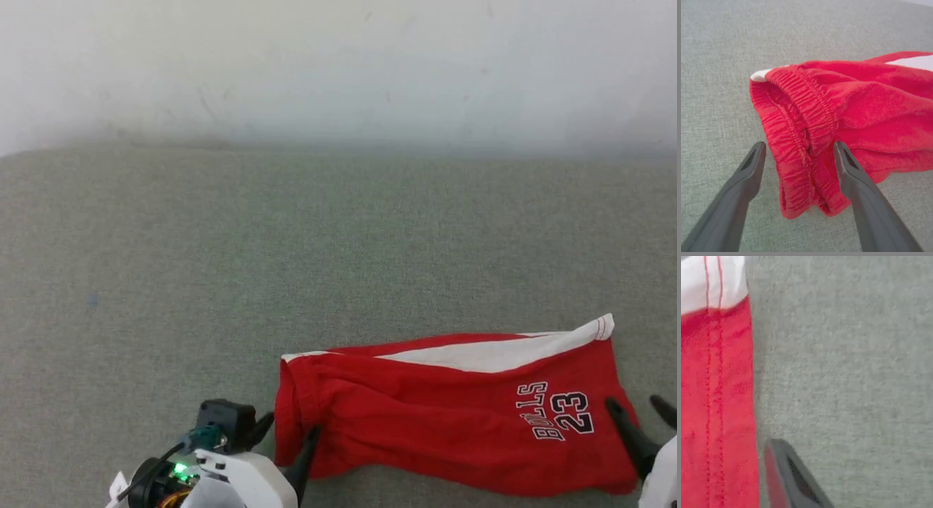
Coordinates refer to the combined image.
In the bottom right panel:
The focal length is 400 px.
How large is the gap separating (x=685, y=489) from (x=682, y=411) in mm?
32

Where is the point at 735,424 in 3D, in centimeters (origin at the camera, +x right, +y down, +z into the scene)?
(-2.6, 1.5, 15.0)

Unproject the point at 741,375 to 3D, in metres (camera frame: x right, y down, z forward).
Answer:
(-0.026, -0.003, 0.160)

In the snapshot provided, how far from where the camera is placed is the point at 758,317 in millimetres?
185

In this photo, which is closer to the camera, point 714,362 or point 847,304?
point 714,362

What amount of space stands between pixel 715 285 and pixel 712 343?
0.075 ft

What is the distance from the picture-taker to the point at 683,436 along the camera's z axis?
14.5 centimetres

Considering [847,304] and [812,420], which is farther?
[847,304]

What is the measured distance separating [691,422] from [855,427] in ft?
0.203

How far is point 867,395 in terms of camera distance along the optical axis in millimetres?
170

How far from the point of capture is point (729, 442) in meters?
0.146

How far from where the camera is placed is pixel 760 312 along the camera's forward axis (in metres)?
0.186

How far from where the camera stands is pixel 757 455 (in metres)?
0.147

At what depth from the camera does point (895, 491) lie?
15.1 cm

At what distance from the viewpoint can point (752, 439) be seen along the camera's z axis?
0.149 metres

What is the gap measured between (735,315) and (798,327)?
29 millimetres
